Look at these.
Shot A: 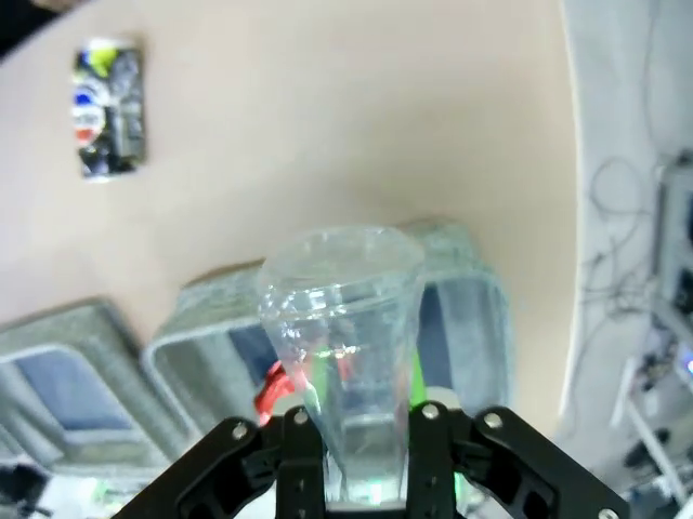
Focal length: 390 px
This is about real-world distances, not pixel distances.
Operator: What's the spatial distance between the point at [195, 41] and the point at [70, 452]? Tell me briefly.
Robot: It comes to 23.0in.
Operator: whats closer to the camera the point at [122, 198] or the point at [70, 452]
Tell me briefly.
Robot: The point at [122, 198], it seems.
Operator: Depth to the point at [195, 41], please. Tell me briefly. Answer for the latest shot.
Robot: About 10.2in.
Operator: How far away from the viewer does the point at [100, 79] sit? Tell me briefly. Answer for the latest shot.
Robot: Its depth is about 9.2in.
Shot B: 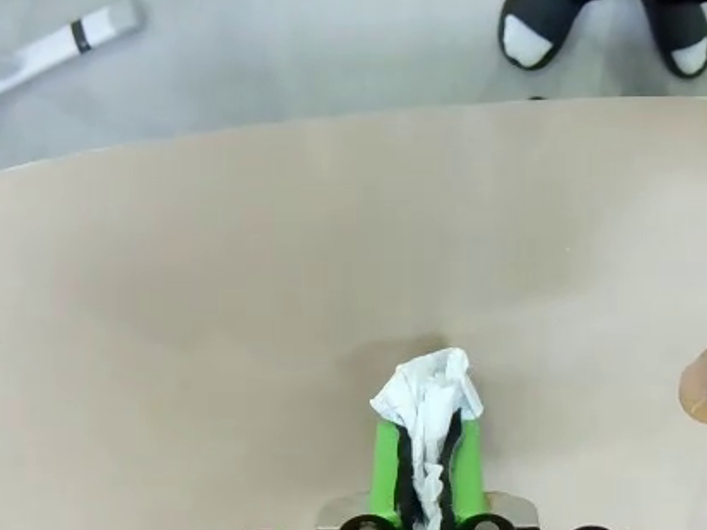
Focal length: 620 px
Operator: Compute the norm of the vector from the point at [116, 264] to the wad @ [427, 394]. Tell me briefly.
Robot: approx 3.5in
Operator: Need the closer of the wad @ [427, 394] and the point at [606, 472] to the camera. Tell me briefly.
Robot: The wad @ [427, 394] is closer to the camera.
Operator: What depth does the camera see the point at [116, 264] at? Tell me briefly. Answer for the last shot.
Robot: It's roughly 6.3in from the lens.
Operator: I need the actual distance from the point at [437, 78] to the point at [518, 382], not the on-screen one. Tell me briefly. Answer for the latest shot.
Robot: That's roughly 35.3in.
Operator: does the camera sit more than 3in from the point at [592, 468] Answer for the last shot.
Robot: Yes.
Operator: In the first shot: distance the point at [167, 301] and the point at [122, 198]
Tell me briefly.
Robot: Straight line: 4.3in.
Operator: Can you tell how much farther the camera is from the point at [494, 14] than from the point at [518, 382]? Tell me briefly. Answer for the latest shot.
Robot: That's about 31.5in.
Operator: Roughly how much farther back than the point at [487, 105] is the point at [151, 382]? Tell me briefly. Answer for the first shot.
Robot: Around 4.4in deeper.
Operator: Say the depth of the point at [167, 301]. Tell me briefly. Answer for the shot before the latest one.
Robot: Approximately 14.3in.
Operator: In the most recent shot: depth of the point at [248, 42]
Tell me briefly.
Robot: Depth: 39.0in.
